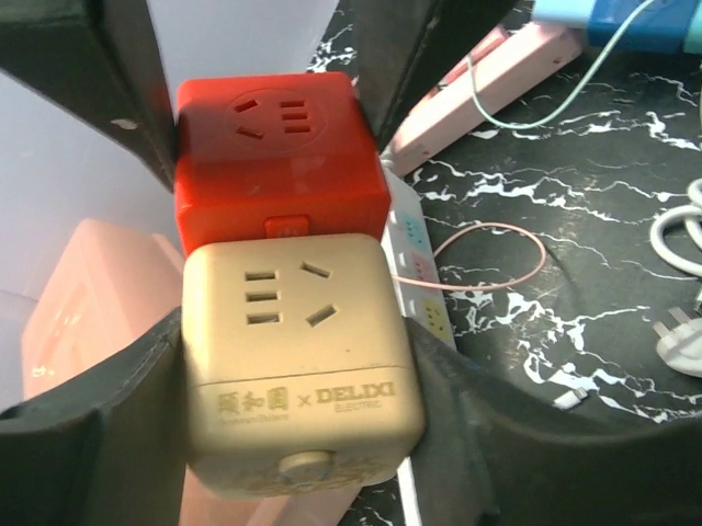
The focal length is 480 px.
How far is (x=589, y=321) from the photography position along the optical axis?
35.0 centimetres

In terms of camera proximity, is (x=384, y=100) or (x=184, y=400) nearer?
(x=184, y=400)

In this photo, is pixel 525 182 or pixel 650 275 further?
pixel 525 182

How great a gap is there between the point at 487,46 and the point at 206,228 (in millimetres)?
382

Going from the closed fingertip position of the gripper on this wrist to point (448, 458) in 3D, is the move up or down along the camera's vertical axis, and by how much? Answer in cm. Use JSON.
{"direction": "down", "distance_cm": 2.1}

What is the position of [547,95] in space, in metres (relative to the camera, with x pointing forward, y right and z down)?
(0.433, 0.172, -0.147)

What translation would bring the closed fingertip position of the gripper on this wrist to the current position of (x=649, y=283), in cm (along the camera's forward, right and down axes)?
(18.4, 21.5, -0.5)

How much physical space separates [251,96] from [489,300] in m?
0.310

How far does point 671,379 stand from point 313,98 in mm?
291

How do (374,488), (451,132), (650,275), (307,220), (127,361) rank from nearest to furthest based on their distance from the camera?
(127,361) < (307,220) < (650,275) < (374,488) < (451,132)

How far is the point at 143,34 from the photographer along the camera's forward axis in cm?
11.1

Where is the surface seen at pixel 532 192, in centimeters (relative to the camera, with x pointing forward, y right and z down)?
(41.3, 15.2, -5.9)

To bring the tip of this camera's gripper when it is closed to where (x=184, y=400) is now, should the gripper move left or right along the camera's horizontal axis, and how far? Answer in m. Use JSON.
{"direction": "left", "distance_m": 0.022}

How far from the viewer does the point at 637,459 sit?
0.048 meters

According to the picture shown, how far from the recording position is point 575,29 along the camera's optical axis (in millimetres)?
373

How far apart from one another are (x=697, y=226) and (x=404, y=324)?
0.947 ft

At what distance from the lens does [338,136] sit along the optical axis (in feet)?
0.447

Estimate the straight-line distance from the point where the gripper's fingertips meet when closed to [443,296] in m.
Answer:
0.302

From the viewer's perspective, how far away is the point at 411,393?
109mm

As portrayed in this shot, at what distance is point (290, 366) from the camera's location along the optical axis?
0.353ft

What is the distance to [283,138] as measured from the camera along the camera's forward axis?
0.133 m

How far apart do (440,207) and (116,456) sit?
422mm

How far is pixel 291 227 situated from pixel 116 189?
570 millimetres

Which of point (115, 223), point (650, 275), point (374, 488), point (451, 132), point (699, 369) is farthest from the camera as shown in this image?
point (115, 223)

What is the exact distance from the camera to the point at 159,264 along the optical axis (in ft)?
1.741

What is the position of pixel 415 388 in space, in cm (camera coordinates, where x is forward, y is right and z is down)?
(11.1, 1.5, 2.9)
